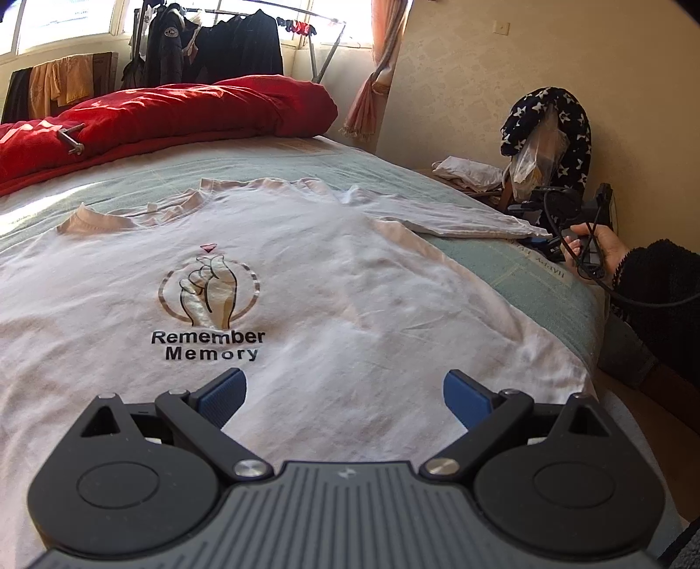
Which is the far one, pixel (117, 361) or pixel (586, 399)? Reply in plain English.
When pixel (117, 361) and pixel (586, 399) are compared by camera distance, the farther is pixel (117, 361).

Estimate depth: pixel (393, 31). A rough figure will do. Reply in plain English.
From the viewpoint of this photo, pixel (393, 31) is 149cm away.

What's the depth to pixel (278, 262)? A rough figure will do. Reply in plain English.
As far as I can tell, pixel (278, 262) is 27cm from the camera.

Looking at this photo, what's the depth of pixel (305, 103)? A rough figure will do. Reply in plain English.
Pixel (305, 103) sits 81cm from the camera.

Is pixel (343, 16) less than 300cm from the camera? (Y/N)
Y

